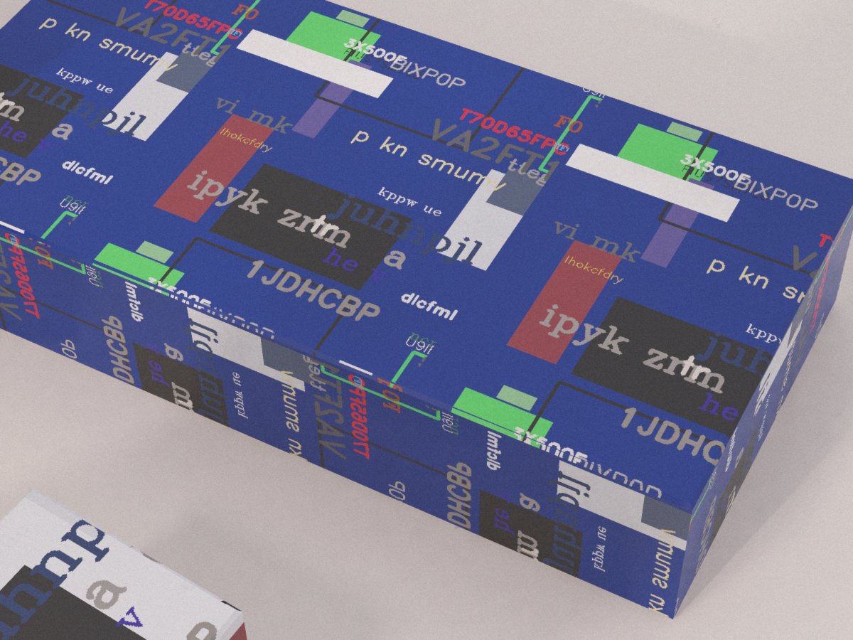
i need the depth for the surface at (804, 65)
No need to be exact.
45 cm
Looking at this photo, what's the depth of the surface at (515, 321)? No need to be exact.
35 cm
Depth to the surface at (761, 432), please. No need to be exact.
37 cm
What is the distance between the camera and the surface at (403, 589)? No need to be exact.
35 cm
How far from the surface at (214, 586) is the surface at (402, 486)? No need to be exact.
4 cm
